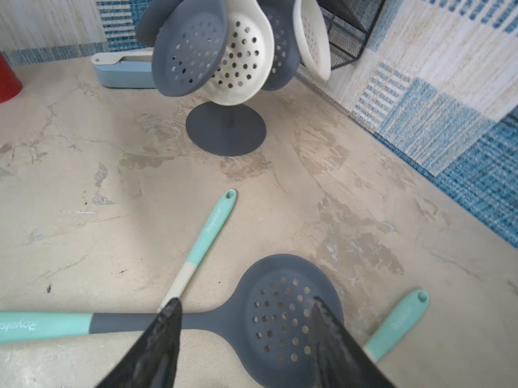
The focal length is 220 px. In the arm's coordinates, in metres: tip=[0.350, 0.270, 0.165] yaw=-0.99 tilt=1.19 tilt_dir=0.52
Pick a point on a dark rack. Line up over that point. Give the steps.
Dark rack: pixel (225, 127)
Where the gripper would land: (222, 360)
Offset right in the image ≈ -0.019 m
Offset up in the image ≈ 0.304 m
Image right, in the arm's axes = (cos(yaw), sin(yaw)) = (cos(-0.99), sin(-0.99)) = (0.549, -0.836)
Image up, in the arm's axes = (-sin(yaw), cos(yaw)) = (0.836, 0.549)
Move = offset right × image right + offset up × image up = -0.019 × (0.549, -0.836) + 0.304 × (0.836, 0.549) = (0.244, 0.183) m
New position = tip + move = (0.350, 0.270) + (0.244, 0.183) = (0.594, 0.453) m
Distance to move = √(0.244² + 0.183²) = 0.305 m
Lined up already (within 0.02 m)? 0.305 ≥ 0.02, so no
